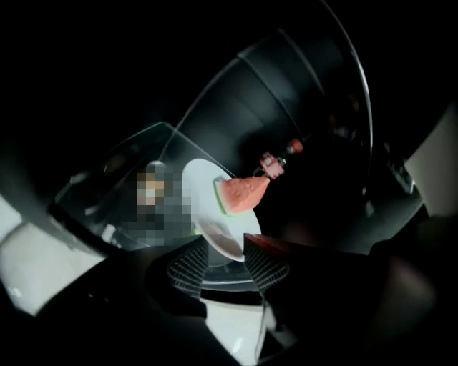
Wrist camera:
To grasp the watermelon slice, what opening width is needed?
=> 4.2 centimeters
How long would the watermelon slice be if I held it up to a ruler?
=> 6.3 centimeters
